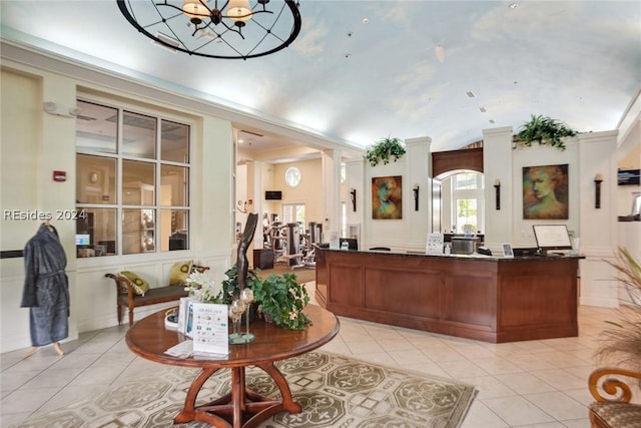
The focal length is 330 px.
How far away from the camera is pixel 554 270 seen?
3.96m

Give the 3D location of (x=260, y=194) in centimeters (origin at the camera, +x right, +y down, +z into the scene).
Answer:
(-199, -64, 1117)

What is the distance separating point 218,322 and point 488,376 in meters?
2.57

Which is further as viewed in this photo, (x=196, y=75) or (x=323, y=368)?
(x=196, y=75)

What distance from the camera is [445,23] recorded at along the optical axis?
500cm

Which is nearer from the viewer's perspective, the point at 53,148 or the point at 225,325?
the point at 225,325

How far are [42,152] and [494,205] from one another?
675 centimetres

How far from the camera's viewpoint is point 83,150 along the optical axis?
4301mm

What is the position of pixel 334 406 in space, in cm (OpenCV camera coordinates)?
(10, 146, 253)

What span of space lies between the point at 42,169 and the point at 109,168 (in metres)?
0.86

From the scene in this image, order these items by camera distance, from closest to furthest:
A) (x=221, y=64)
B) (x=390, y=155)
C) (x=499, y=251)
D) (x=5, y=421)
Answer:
(x=5, y=421)
(x=221, y=64)
(x=499, y=251)
(x=390, y=155)

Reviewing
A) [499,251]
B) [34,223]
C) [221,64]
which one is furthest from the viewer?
[499,251]

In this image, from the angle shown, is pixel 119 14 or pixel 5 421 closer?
pixel 5 421

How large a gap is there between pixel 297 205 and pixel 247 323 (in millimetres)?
10727

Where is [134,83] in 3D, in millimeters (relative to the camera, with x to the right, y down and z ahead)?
(-2451, -1718, 4410)

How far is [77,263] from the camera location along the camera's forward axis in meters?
4.16

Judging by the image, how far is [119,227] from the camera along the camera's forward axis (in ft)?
15.2

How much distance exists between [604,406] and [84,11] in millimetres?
5524

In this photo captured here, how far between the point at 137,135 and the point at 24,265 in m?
2.21

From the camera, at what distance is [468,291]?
4004 mm

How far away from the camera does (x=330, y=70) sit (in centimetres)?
586

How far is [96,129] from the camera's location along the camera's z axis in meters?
4.48

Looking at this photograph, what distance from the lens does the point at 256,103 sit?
6.06 m
